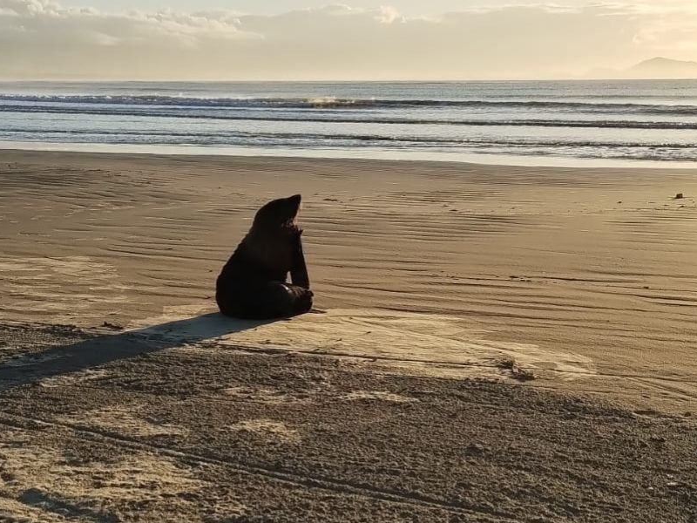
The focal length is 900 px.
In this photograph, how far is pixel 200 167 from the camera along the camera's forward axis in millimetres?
17637

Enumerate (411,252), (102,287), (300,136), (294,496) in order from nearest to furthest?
(294,496) → (102,287) → (411,252) → (300,136)

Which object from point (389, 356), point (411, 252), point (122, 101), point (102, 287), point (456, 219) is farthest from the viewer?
point (122, 101)

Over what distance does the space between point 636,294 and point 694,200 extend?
592 centimetres

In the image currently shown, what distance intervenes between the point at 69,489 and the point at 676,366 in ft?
11.9

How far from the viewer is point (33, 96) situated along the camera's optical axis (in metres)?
65.5

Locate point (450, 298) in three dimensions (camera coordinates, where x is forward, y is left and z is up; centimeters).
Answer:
(720, -82, -30)

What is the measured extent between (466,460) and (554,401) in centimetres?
99

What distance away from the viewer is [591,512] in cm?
363

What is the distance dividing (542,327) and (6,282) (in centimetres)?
453

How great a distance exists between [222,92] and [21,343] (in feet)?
248

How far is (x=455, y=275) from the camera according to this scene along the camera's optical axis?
26.3 feet

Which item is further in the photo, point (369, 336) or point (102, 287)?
point (102, 287)

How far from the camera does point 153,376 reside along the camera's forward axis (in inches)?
208

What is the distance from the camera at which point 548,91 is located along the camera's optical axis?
7614 cm

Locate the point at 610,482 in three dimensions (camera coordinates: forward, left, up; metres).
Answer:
(3.91, -1.13, -0.95)

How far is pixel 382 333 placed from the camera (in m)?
6.21

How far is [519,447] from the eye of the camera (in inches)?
168

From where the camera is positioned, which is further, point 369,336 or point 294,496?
point 369,336

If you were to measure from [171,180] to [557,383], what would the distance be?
1108 cm

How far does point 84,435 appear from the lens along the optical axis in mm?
4379

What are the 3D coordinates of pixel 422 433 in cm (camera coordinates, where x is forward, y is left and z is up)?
(443, -36, -85)

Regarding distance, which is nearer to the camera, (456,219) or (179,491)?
(179,491)
